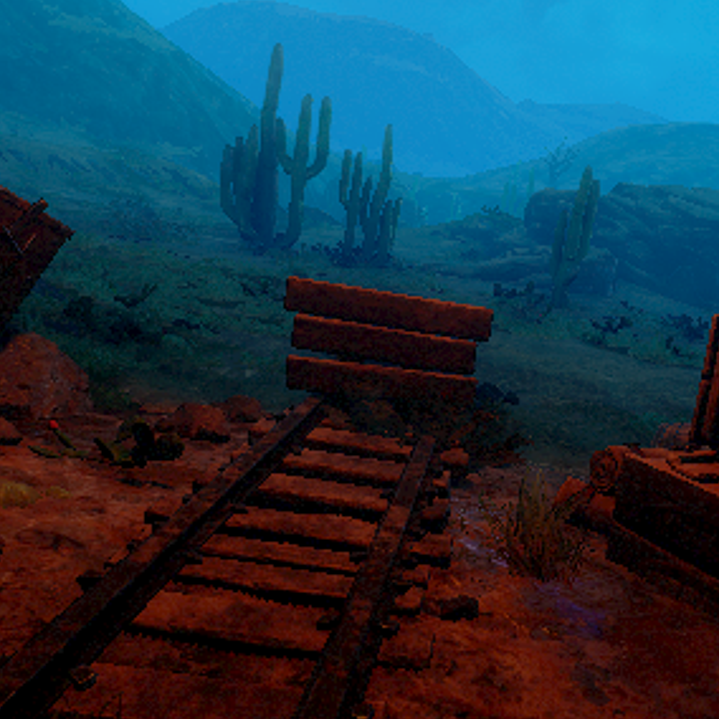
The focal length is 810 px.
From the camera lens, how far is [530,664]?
8.17ft

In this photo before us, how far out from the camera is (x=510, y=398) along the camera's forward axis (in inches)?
327

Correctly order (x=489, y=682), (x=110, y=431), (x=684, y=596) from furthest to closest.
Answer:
(x=110, y=431), (x=684, y=596), (x=489, y=682)

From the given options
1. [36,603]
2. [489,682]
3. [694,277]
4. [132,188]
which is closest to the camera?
[489,682]

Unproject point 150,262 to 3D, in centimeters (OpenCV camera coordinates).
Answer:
(-334, -165, 1474)

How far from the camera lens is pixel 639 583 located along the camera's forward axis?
3102 millimetres

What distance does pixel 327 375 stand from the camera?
4858 millimetres

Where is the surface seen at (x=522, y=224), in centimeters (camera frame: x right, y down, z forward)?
(738, -612, 3562)

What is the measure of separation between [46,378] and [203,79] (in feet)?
195

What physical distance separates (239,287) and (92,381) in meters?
7.99

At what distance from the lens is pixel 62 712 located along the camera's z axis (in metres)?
2.15

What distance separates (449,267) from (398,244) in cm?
873

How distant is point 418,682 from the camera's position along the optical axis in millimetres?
2370

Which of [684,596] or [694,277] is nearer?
[684,596]

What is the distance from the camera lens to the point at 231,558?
3066mm

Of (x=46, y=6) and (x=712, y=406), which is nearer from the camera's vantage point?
(x=712, y=406)

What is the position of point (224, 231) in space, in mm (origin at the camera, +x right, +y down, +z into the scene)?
(-4243, -4304, 28751)

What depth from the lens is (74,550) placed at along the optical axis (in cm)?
303

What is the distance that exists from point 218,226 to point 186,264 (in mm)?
16201

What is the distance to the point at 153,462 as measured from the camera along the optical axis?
4.21 meters

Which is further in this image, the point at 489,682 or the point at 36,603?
the point at 36,603

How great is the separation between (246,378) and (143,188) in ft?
96.1

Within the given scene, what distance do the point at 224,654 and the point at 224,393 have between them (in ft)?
15.9
